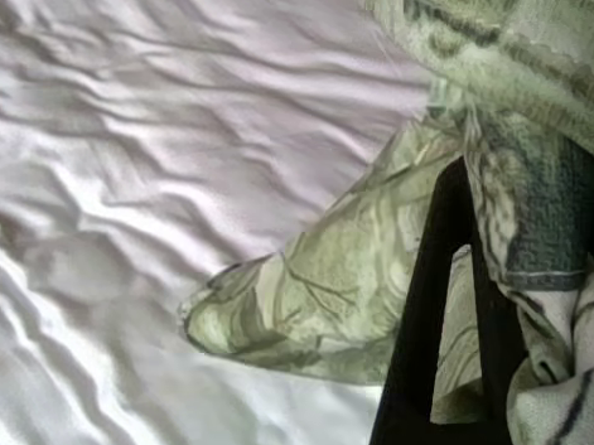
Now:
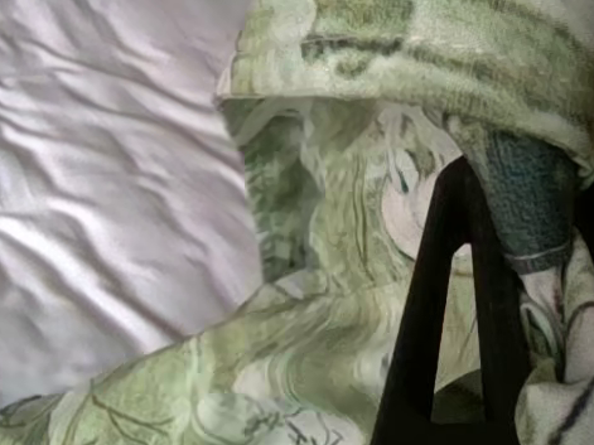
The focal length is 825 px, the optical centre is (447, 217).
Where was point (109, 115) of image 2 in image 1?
[205, 91]
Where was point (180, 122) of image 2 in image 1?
[276, 87]
